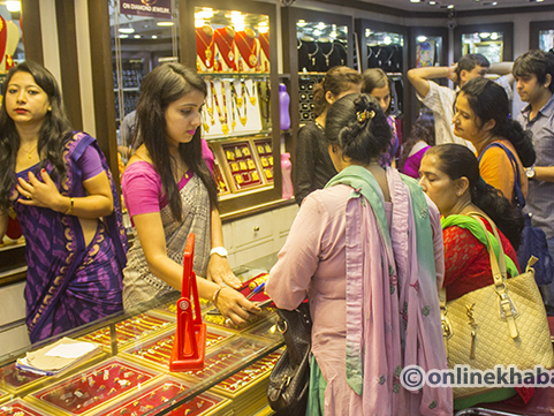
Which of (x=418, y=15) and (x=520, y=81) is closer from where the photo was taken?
(x=520, y=81)

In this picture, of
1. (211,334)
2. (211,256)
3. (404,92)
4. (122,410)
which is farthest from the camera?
(404,92)

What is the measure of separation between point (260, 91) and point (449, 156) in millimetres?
2600

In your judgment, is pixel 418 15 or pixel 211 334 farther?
pixel 418 15

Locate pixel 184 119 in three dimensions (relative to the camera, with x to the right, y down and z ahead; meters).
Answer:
(-0.32, -0.31, 1.93)

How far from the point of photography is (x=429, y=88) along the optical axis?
442 centimetres

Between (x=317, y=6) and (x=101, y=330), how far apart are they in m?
4.18

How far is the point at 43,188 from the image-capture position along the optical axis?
226 centimetres

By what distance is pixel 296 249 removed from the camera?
4.60 ft

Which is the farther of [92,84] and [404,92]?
[404,92]

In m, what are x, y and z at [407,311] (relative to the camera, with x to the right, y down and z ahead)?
(0.34, 0.27, 1.46)

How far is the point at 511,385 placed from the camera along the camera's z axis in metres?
1.71

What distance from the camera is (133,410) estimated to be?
131 cm

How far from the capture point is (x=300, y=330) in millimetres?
1536

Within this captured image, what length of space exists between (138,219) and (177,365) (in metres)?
0.60

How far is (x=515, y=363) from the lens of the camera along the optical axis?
172cm

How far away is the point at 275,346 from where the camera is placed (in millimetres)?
1661

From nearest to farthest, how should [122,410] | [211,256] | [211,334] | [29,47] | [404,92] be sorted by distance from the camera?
[122,410], [211,334], [211,256], [29,47], [404,92]

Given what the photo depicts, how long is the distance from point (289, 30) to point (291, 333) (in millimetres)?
3425

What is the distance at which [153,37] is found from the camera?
3.45 metres

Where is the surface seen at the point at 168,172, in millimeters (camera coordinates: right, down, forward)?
(-382, -126, 1975)

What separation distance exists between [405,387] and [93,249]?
1503mm

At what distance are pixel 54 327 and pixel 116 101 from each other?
1.43 m
